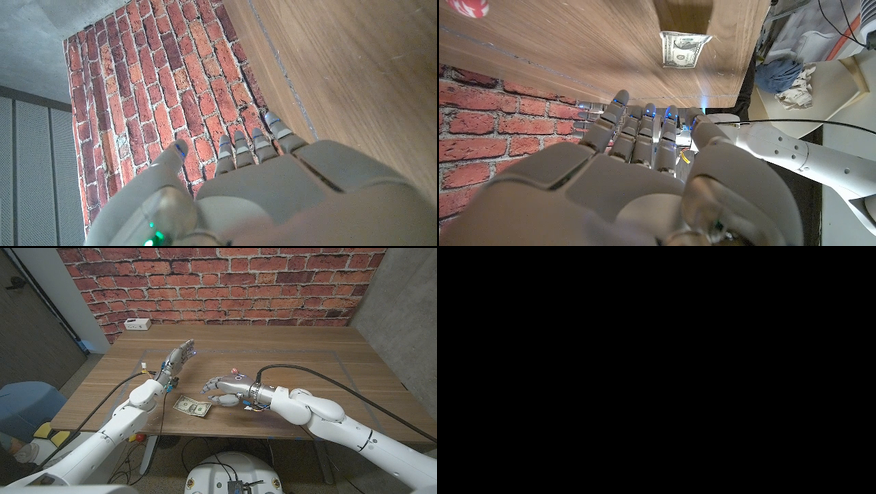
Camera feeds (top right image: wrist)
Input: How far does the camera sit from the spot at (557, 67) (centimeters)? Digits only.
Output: 37.3
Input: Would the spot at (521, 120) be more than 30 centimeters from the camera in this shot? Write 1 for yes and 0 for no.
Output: 1
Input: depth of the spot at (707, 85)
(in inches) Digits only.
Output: 17.2
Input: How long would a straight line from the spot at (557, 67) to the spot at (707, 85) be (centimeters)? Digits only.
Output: 39.3
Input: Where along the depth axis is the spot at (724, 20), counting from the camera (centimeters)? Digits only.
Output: 19.1
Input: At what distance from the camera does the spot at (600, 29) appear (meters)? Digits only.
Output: 0.224
